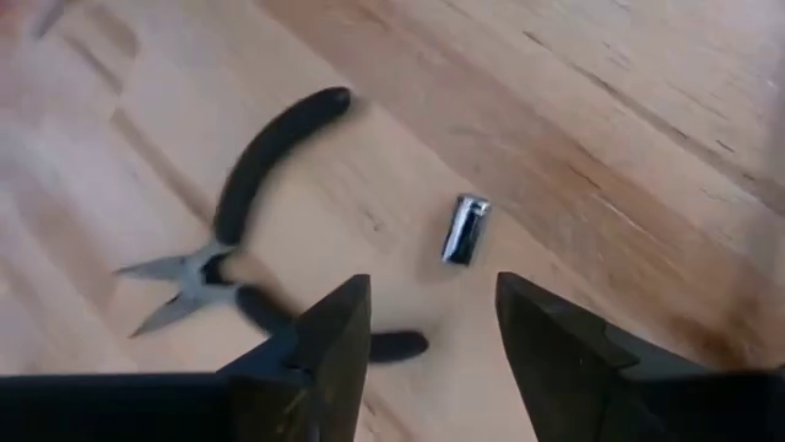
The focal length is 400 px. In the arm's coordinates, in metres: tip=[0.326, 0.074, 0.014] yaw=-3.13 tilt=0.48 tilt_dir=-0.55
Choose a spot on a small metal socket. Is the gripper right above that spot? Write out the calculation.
Small metal socket: at (472, 206)
Spot straight below the gripper: (460, 271)
Error right in the picture: about 0.004 m
Error up in the picture: about 0.022 m
Picture right, in the arm's axes = (cos(yaw), sin(yaw)) = (cos(-3.13), sin(-3.13)) = (-1.000, -0.012)
Picture up, in the arm's axes = (-sin(yaw), cos(yaw)) = (0.012, -1.000)
Move = error right * picture right + error up * picture up = 0.004 * (-1.000, -0.012) + 0.022 * (0.012, -1.000) = (-0.004, -0.022) m
Target = tip + move = (0.326, 0.074) + (-0.004, -0.022) = (0.322, 0.052) m
Length of the move = sqrt((-0.004)^2 + (-0.022)^2) = 0.022 m
Lined up (within 0.02 m)? 0.022 >= 0.02, so no
